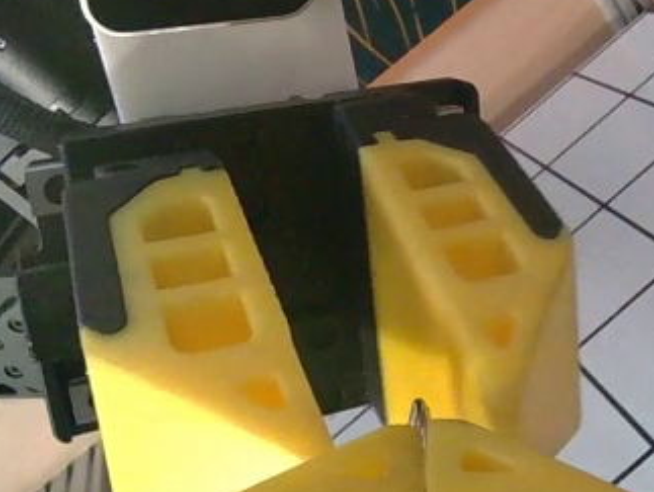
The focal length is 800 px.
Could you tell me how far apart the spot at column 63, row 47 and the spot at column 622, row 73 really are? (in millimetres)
625
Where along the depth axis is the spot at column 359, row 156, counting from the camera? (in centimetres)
14.5
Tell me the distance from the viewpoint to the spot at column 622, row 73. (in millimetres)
718
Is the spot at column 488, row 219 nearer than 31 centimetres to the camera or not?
Yes.
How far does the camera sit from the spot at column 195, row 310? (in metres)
0.113
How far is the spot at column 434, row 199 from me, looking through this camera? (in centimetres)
13.2
